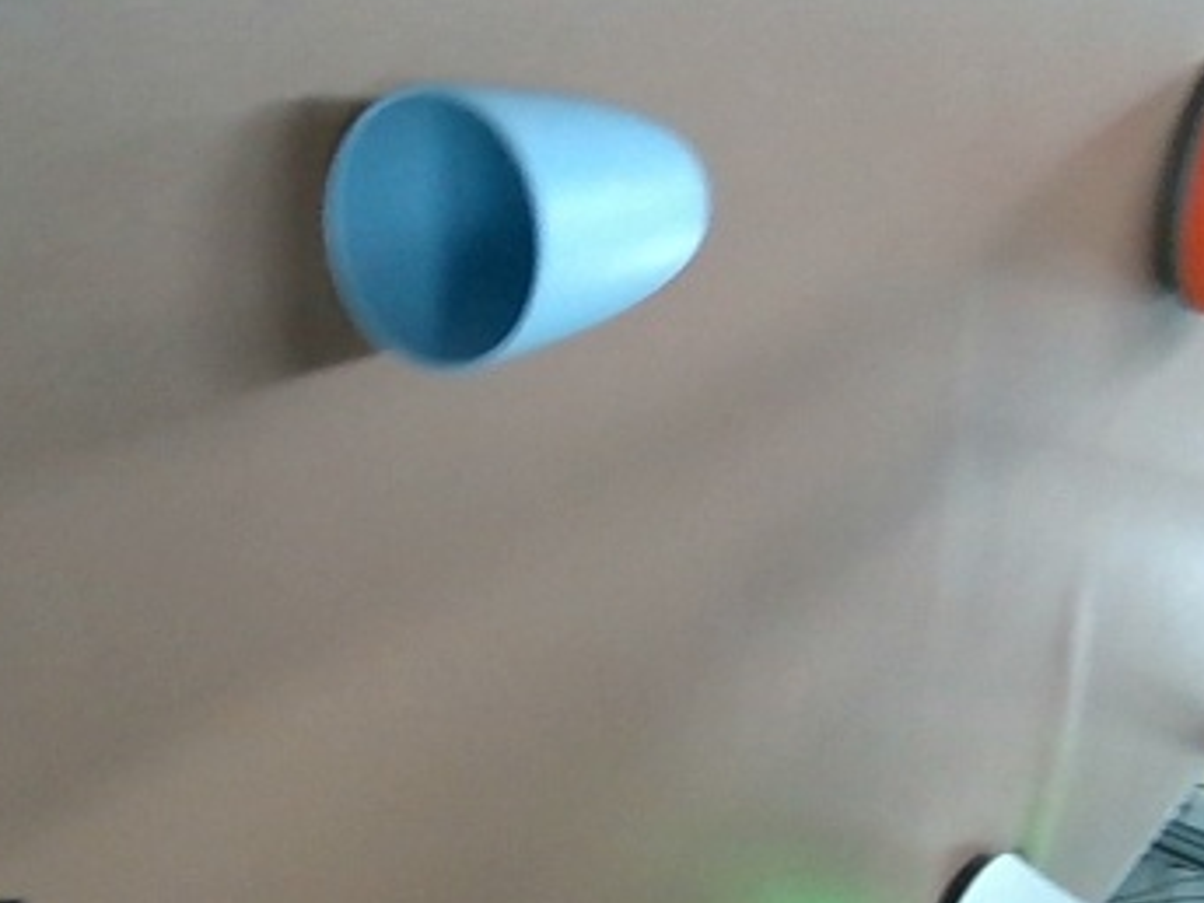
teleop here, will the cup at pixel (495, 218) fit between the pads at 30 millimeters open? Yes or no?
No
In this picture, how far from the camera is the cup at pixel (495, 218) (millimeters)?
392 millimeters or so.
